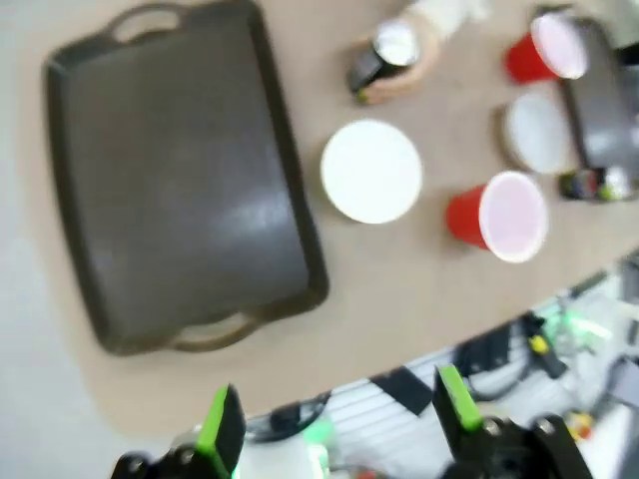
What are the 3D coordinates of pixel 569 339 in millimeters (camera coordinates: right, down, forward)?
(601, 227, 704)

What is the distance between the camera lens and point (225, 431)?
0.11 meters

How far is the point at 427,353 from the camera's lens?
47.3cm

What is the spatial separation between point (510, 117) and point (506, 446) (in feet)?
1.52

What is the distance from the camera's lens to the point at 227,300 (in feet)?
1.35

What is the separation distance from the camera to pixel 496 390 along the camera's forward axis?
2.237 ft

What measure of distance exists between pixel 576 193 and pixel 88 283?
27.48 inches

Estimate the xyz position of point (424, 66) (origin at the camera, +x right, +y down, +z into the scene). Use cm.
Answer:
(11.5, -19.5, 35.0)

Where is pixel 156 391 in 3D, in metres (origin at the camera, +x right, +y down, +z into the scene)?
(-0.209, 0.188, 0.408)

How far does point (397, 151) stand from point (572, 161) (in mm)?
375

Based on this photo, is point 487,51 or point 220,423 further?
point 487,51

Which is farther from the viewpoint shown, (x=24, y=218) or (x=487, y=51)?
(x=487, y=51)

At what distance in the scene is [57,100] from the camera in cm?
34.1

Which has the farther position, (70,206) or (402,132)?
(402,132)

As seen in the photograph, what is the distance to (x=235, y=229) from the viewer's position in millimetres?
407

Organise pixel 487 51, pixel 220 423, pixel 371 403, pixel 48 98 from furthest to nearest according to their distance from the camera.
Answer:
pixel 371 403 > pixel 487 51 > pixel 48 98 > pixel 220 423

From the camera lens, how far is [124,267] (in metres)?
0.39

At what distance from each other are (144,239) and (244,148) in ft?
0.52

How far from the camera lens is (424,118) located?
1.464 ft

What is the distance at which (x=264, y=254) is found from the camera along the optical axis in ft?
1.36

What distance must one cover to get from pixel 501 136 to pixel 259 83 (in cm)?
35.1

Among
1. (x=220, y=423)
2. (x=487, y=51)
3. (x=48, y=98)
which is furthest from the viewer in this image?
(x=487, y=51)

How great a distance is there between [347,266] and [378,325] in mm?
89
